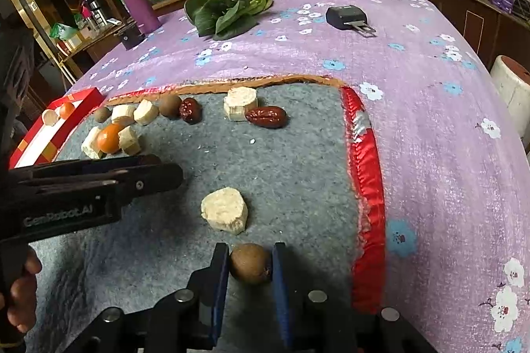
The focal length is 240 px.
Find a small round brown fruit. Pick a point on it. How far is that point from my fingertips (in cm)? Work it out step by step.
Where the fingertips would meet: pixel (250, 257), depth: about 12.9 cm
Small round brown fruit: pixel (250, 263), depth: about 10.7 cm
Forward = object depth - fingertip depth = 10.7 - 12.9 = -2.2 cm
Right of the fingertips: about 0.0 cm
Down from the fingertips: about -0.3 cm
Straight-line distance = sqrt(forward^2 + right^2 + down^2) = sqrt((-2.2)^2 + 0.0^2 + (-0.3)^2) = 2.2 cm
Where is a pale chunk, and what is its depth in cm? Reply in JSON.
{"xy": [225, 209], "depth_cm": 13.7}
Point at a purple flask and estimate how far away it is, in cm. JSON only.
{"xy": [136, 1], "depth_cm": 44.9}
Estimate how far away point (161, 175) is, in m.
0.147
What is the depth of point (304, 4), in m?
0.346
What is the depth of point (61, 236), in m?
0.186
